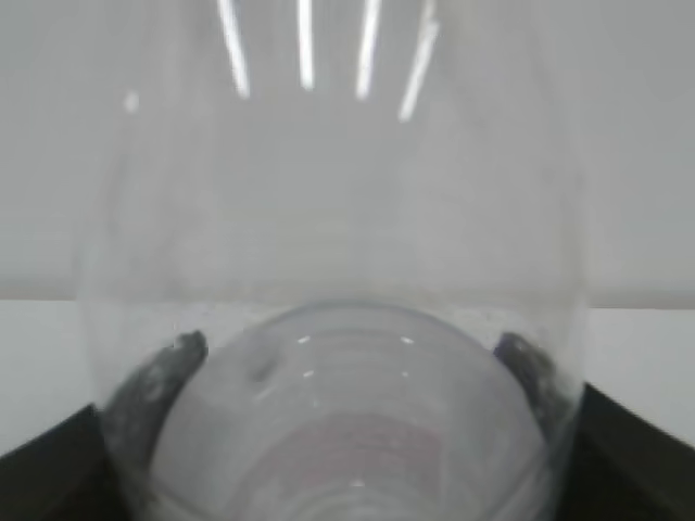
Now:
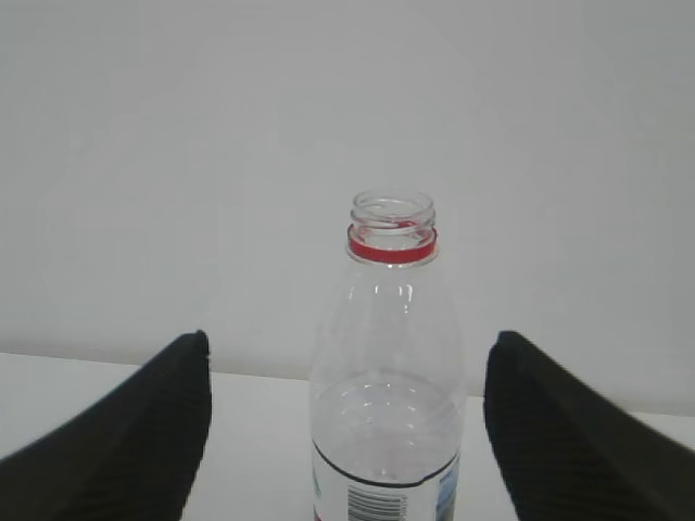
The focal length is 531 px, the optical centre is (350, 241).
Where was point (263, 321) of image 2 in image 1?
[174, 222]
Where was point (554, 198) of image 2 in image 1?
out of view
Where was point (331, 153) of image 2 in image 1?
out of view
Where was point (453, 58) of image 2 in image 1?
out of view
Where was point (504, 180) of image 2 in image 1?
out of view
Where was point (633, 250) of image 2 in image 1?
out of view
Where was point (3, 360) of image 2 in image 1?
out of view
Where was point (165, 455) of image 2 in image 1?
on the gripper
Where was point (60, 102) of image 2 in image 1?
out of view
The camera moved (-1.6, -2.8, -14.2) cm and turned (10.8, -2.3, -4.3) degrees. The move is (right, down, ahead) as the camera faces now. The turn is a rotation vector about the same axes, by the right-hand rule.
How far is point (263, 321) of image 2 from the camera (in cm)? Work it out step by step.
Same point in image 1: (174, 222)
Lens distortion: small
With the camera's turn undone = (174, 222) rotated by (-10.8, 2.3, 4.3) degrees = (194, 310)
Parallax in x = 194 − 263 = -69 px
Pixels from centre = 194 − 350 = -156 px
Depth = (focal length × move right − pixels from centre × move ahead) ÷ parallax = (531 × (-1.6) − (-156) × (-14.2)) ÷ (-69) = (-849.6 − 2215.2) ÷ (-69) = -3064.8 ÷ (-69) = 44.4 cm
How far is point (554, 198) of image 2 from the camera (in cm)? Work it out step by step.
Same point in image 1: out of view, so can't triangulate
Depth by eye ≈ 37.7 cm
